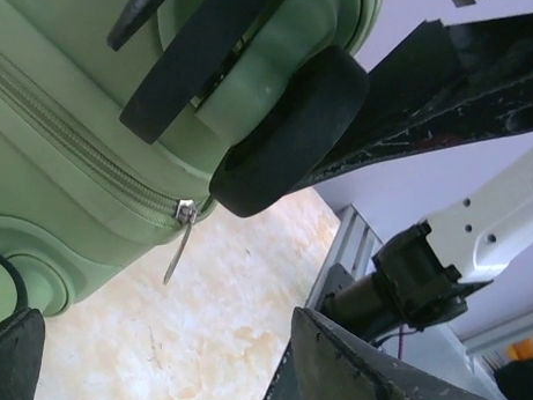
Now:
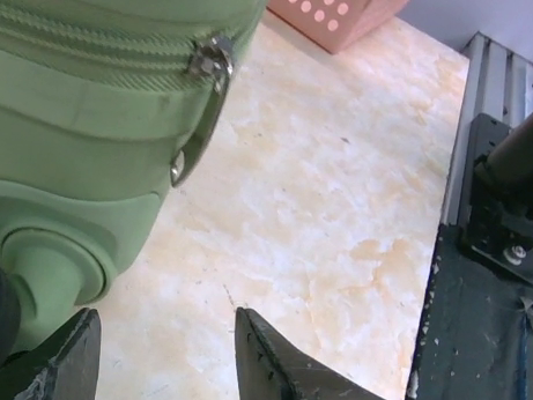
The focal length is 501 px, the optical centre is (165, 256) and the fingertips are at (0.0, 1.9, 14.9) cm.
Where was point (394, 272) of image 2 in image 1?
[258, 353]
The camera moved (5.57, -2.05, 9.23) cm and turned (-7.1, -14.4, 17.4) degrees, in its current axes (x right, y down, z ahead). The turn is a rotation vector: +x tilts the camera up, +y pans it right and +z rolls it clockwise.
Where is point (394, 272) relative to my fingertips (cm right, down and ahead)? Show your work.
Match in image 1: (258, 353)
Lens distortion: small
With the camera's turn undone = (258, 353) rotated by (7.1, 14.4, -17.4) degrees = (412, 242)
Parallax in y = 242 − 272 = -30 px
Pixels from centre = 242 − 256 = -14 px
Depth = (focal length × move down − pixels from centre × move ahead) / parallax = (501 × (-2.05) − (-14) × 9.23) / (-30) = (-1027.05 − (-129.22)) / (-30) = -897.83 / (-30) = 29.9 cm
Right of the camera = (x − centre x) × depth / focal length = (394 − 165) × 29.9 / 501 = 13.7 cm
Down from the camera = (y − centre y) × depth / focal length = (272 − 256) × 29.9 / 501 = 1.0 cm
From the fingertips = (right, down, depth) − fingertips = (13.7, 1.0, 29.9) − (0.0, 1.9, 14.9) = (13.7, -0.9, 15.0) cm
Between the fingers? no
